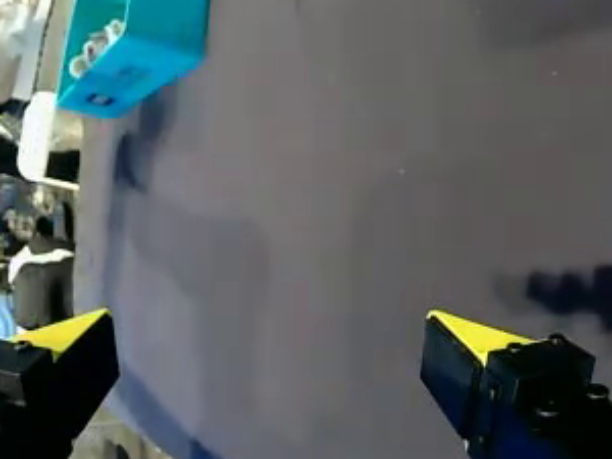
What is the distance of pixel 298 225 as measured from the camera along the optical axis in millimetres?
455

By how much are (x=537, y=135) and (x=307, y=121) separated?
9.73 inches

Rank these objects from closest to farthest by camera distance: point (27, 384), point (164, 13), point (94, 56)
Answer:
1. point (27, 384)
2. point (164, 13)
3. point (94, 56)

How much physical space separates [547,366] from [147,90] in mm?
759

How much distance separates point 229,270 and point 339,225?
18.3 centimetres

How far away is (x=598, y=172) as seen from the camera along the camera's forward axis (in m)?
0.254

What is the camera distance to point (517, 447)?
0.069 m

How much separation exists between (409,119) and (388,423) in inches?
10.98

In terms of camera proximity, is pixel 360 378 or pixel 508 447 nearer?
pixel 508 447

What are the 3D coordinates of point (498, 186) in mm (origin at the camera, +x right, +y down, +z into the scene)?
(151, -29, 310)

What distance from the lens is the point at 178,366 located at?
61.9 centimetres

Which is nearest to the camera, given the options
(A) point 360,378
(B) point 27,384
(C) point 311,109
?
(B) point 27,384

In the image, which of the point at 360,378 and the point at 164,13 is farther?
the point at 164,13

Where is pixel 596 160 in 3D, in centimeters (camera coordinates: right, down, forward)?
(21.1, -4.0, 25.5)

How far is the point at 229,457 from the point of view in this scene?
1.723 feet

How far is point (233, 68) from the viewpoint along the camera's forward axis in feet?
1.793

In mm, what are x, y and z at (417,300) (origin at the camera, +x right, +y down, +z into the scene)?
(95, 63, 358)

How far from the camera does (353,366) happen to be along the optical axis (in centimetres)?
40.0

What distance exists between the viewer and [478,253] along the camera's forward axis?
12.65 inches

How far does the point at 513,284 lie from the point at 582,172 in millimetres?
98

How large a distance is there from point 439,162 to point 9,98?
2.006ft

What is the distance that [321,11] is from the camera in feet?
1.445

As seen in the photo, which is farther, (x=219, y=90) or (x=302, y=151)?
(x=219, y=90)
